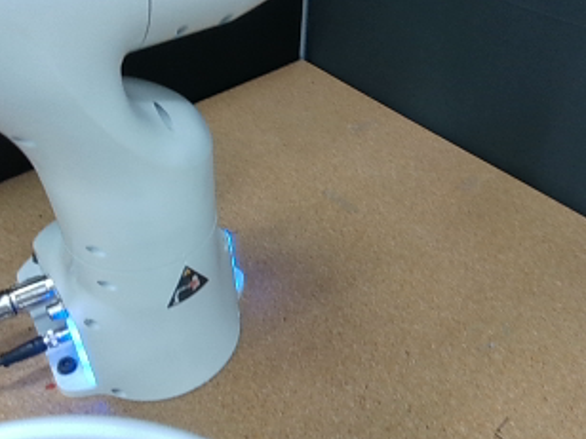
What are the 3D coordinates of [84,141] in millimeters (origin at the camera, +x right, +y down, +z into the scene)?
(-111, -42, 314)

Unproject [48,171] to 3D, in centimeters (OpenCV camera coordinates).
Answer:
(-13.9, -2.7, 33.5)

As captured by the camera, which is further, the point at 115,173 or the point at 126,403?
the point at 126,403

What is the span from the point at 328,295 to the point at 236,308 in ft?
0.316

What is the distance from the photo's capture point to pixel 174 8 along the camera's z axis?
0.985 ft

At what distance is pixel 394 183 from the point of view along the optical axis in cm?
69.3

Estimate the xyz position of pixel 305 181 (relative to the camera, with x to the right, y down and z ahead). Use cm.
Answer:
(1.5, -4.5, 68.7)

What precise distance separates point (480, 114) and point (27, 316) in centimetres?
55.2

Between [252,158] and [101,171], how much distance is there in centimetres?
38.9

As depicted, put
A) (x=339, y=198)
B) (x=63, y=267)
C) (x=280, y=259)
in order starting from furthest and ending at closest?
1. (x=339, y=198)
2. (x=280, y=259)
3. (x=63, y=267)

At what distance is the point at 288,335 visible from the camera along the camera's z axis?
52.7 cm

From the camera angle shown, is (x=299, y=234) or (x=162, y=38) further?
(x=299, y=234)

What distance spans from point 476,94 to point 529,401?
0.379m

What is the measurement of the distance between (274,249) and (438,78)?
0.323 meters

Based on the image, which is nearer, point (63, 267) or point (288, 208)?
point (63, 267)

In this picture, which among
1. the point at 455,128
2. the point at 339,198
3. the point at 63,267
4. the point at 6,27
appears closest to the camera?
the point at 6,27

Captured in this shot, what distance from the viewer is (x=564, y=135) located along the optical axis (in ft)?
2.161

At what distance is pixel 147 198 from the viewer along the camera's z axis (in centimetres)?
35.5

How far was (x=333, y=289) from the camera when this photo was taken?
1.864 ft

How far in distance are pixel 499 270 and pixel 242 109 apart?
1.301ft

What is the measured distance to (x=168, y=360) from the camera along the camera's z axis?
45.7 centimetres

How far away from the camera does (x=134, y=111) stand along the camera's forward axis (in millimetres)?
329

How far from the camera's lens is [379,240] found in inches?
24.45
